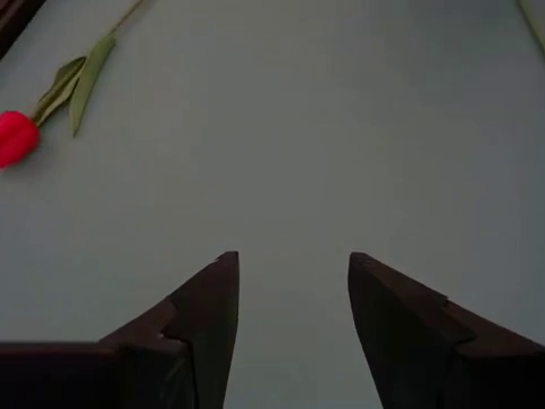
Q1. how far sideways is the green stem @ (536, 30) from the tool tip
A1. Right 26.0 cm.

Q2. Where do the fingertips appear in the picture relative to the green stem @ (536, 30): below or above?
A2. Below.

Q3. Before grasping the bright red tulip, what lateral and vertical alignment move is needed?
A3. Left 21.2 cm, up 0.7 cm.

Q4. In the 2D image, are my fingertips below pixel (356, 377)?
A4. No.

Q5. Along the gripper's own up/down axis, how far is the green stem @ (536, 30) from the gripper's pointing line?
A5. Up 9.9 cm.

